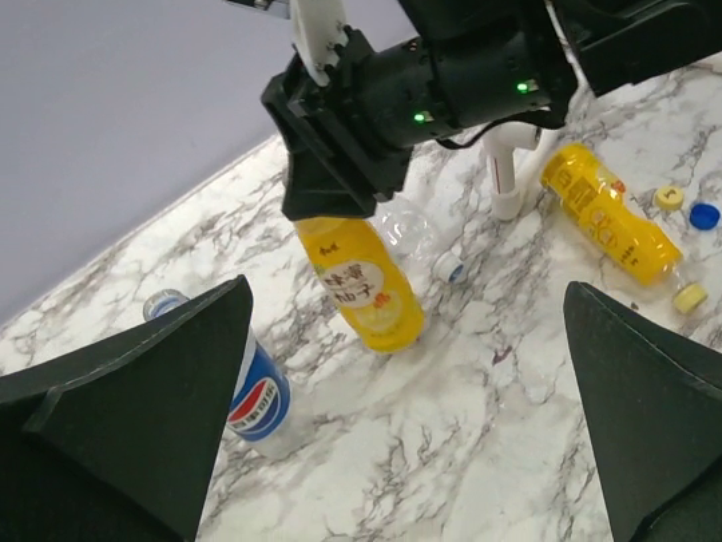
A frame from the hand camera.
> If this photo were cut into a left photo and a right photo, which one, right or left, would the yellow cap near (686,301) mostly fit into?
right
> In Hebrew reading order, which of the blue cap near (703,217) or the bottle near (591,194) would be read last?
the bottle
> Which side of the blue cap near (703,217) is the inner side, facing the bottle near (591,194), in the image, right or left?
left
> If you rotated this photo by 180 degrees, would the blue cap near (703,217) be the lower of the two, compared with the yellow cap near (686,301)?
yes
